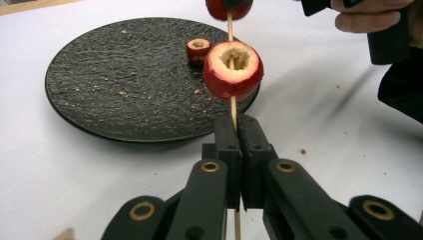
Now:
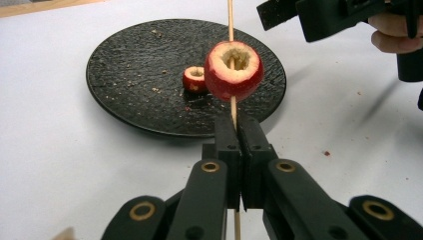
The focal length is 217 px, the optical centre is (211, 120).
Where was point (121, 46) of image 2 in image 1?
[87, 49]
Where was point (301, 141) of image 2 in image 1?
[277, 140]
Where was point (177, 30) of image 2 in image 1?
[148, 29]
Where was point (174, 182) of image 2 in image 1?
[139, 192]
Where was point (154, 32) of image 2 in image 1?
[124, 32]
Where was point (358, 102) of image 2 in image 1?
[337, 96]
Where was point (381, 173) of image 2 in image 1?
[359, 169]
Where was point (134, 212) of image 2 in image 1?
on the gripper
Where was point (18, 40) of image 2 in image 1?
out of view
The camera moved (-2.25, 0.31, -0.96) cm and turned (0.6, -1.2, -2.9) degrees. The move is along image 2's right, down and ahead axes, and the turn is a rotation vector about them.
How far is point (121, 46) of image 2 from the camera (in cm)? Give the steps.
In image 1: (87, 49)
Lens distortion: small
Corrected for the turn = (87, 49) rotated by (-0.6, 1.2, 2.9) degrees = (97, 46)
Shift in x = 97 - 121 = -24 px
Pixels from centre = 97 - 211 = -114 px
Depth = (focal length × move right - pixels from centre × move ahead) / shift = (217 × (-2.25) - (-114) × (-0.96)) / (-24) = (-488.25 - 109.44) / (-24) = -597.69 / (-24) = 24.9 cm
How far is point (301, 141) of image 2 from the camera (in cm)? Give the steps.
In image 1: (277, 140)
Lens distortion: small
Corrected for the turn = (277, 140) rotated by (-0.6, 1.2, 2.9) degrees = (281, 146)
Shift in x = 281 - 301 = -20 px
Pixels from centre = 281 - 211 = 70 px
Depth = (focal length × move right - pixels from centre × move ahead) / shift = (217 × (-2.25) - 70 × (-0.96)) / (-20) = (-488.25 - (-67.2)) / (-20) = -421.05 / (-20) = 21.1 cm
